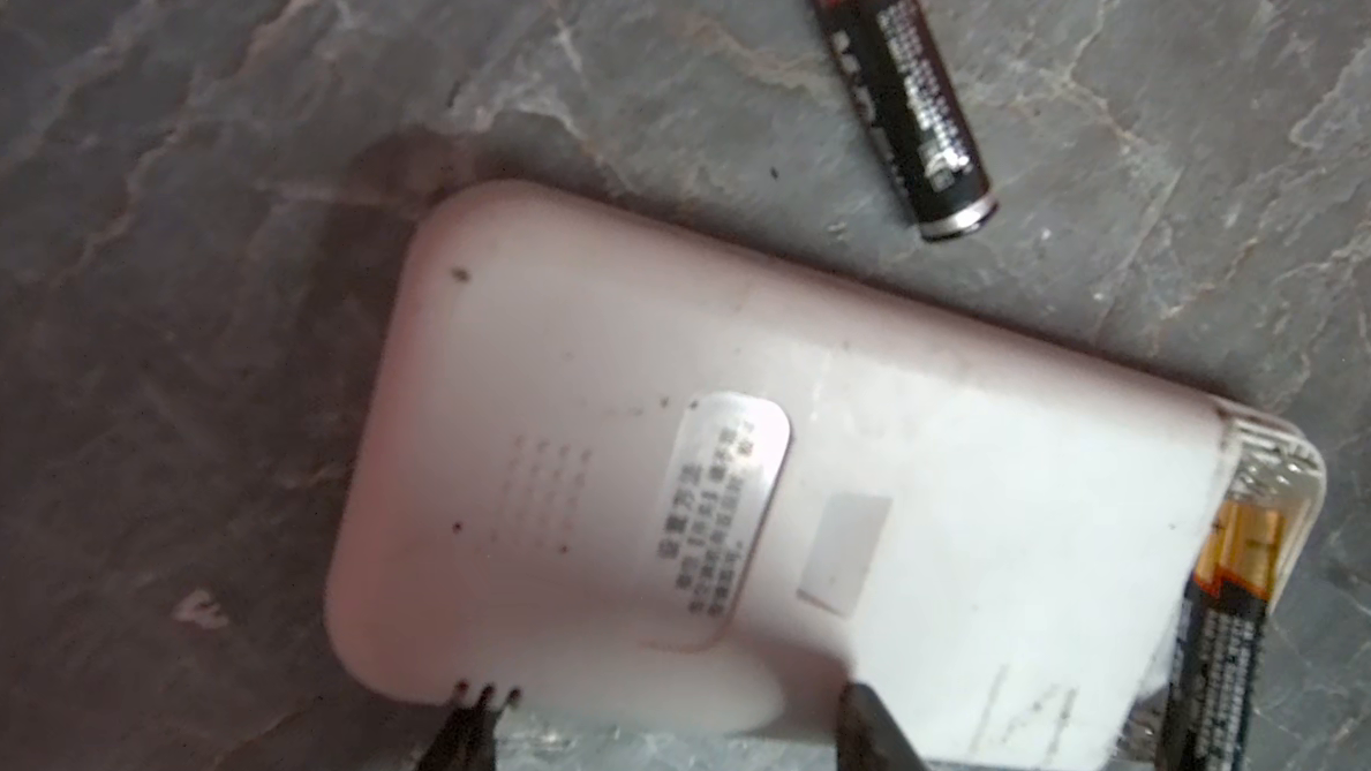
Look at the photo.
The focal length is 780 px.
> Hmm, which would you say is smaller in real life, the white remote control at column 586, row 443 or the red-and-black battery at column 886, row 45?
The red-and-black battery.
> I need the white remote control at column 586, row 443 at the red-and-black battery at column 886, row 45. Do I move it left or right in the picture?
Right.
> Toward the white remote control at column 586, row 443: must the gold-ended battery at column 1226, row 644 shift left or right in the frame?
Left.
